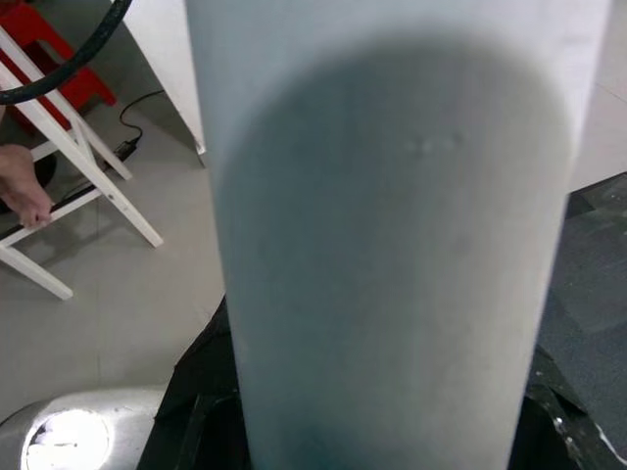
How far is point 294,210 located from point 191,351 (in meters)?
0.054

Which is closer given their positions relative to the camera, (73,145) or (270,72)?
(270,72)

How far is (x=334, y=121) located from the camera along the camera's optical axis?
54 millimetres

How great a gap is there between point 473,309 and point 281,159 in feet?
0.111

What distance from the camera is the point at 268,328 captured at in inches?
2.32

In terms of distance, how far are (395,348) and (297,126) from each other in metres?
0.034

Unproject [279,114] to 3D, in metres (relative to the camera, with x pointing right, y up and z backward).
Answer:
(-0.005, 0.017, -0.055)

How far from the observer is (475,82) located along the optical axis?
2.03 inches

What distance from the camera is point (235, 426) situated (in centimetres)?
6.6

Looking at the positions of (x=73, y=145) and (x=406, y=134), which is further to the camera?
(x=73, y=145)

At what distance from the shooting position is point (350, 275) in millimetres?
52

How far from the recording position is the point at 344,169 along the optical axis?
48mm

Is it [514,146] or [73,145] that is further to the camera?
[73,145]

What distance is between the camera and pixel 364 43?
0.052 m

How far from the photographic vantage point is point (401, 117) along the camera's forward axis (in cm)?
5.3

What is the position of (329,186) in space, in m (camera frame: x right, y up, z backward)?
(0.002, 0.006, -0.049)

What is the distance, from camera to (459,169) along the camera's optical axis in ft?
0.157

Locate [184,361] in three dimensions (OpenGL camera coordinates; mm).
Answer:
(-25, -26, -78)

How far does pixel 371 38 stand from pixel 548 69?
2.5 centimetres

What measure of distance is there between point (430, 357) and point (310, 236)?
0.96 inches
